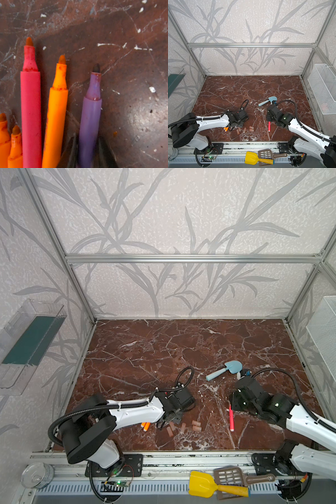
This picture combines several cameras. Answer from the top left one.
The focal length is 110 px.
1. Please report the distance between the lens and the purple pen at (90, 113). Report lengths in cm. Return JSON.
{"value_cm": 8.3}
2. For this image, determine the depth of the spot at pixel (139, 81). Report lengths in cm. Return JSON.
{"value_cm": 8.7}
3. The spot at pixel (73, 70) is how far from the camera (cm)? Return JSON.
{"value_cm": 9.5}
4. Kindly provide the distance between the purple pen at (90, 113) and the spot at pixel (109, 166). Report lengths in cm. Return JSON.
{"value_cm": 3.3}
5. Could you check which is nearer to the camera, the spot at pixel (109, 166) or the spot at pixel (50, 102)? Return JSON.
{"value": "spot at pixel (109, 166)"}
6. Is the spot at pixel (154, 159) less than 16 cm out from the lens? Return JSON.
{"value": true}
